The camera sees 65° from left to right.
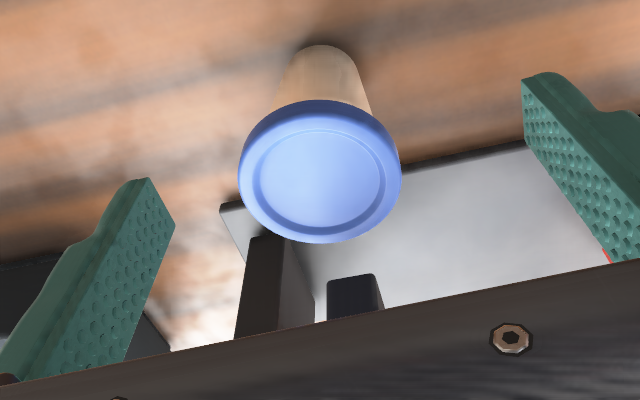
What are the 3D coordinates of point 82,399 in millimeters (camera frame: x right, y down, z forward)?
(-32, 27, 68)

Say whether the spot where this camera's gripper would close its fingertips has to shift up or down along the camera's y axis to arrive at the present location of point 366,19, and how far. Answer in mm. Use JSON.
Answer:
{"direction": "up", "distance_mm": 60}

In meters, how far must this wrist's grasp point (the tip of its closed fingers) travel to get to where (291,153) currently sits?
0.013

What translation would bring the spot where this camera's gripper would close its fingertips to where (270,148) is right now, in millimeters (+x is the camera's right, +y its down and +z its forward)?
(-19, -3, 1)

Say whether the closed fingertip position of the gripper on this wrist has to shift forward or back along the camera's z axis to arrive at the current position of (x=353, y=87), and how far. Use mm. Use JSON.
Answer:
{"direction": "forward", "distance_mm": 28}

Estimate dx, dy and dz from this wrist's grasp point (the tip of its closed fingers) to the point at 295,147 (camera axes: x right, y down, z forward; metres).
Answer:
(-0.011, -0.003, 0.002)

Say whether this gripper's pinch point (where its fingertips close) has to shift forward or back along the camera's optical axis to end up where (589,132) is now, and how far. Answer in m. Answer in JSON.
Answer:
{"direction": "back", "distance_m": 0.044}

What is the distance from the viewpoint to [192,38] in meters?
0.209

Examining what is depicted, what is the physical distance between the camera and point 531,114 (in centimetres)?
13.3

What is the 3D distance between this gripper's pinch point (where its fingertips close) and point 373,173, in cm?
1.6

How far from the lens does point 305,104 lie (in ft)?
0.491

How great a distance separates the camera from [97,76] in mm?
220

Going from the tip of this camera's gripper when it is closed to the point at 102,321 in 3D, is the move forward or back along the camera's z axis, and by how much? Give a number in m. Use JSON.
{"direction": "back", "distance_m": 0.036}

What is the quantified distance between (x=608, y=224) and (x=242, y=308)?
165 mm

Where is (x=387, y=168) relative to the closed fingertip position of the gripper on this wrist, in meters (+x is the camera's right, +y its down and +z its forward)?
(0.017, 0.003, 0.004)

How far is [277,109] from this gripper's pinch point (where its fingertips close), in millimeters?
22

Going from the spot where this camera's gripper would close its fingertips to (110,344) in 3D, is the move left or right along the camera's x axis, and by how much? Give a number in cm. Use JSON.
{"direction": "left", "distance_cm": 5.2}

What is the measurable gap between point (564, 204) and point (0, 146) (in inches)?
10.89

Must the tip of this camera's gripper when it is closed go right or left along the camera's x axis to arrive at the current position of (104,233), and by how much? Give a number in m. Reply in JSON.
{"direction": "left", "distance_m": 0.060}

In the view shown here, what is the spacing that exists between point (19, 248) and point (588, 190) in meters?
0.291
